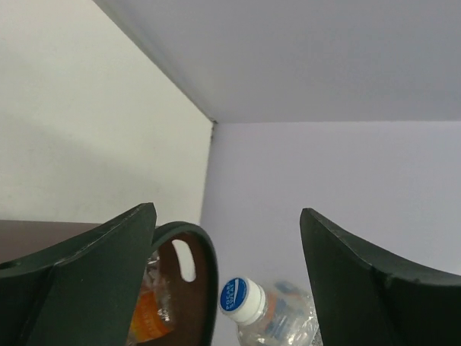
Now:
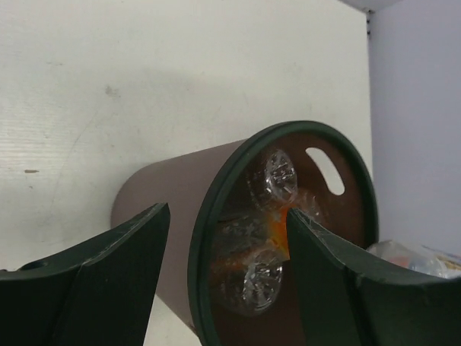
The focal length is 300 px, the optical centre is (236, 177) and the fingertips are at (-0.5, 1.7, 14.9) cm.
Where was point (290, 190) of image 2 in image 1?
[153, 275]
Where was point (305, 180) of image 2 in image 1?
[165, 267]
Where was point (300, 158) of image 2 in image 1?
[166, 247]
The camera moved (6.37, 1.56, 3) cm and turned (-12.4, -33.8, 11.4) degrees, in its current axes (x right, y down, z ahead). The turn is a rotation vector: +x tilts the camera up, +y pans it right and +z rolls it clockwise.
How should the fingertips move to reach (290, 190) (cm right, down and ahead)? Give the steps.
Same point in image 1: (153, 275)
Lens distortion: small
Corrected for the turn = (153, 275) rotated by (12.4, 33.8, -11.4) degrees = (349, 203)
Parallax in x = 349 − 290 = 59 px
Pixels from centre = 349 − 236 = 113 px
Depth = (focal length × move right − pixels from centre × move ahead) / parallax = (300 × 6.37 − 113 × 3) / 59 = (1911 − 339) / 59 = 1572 / 59 = 26.6 cm
Right of the camera = (x − centre x) × depth / focal length = (290 − 236) × 26.6 / 300 = 4.8 cm
Down from the camera = (y − centre y) × depth / focal length = (190 − 177) × 26.6 / 300 = 1.2 cm
Offset = (right, down, depth) − fingertips = (4.8, 1.2, 26.6) − (-0.5, 1.7, 14.9) = (5.3, -0.5, 11.7) cm
Would closing now pinch that exact spot? no
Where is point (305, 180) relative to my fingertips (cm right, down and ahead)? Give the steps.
Same point in image 1: (165, 267)
Lens distortion: small
Corrected for the turn = (165, 267) rotated by (12.4, 33.8, -11.4) degrees = (360, 195)
Parallax in x = 360 − 305 = 55 px
Pixels from centre = 360 − 236 = 124 px
Depth = (focal length × move right − pixels from centre × move ahead) / parallax = (300 × 6.37 − 124 × 3) / 55 = (1911 − 372) / 55 = 1539 / 55 = 28.0 cm
Right of the camera = (x − centre x) × depth / focal length = (305 − 236) × 28.0 / 300 = 6.4 cm
Down from the camera = (y − centre y) × depth / focal length = (180 − 177) × 28.0 / 300 = 0.3 cm
Offset = (right, down, depth) − fingertips = (6.4, 0.3, 28.0) − (-0.5, 1.7, 14.9) = (6.9, -1.4, 13.1) cm
Would closing now pinch that exact spot? no
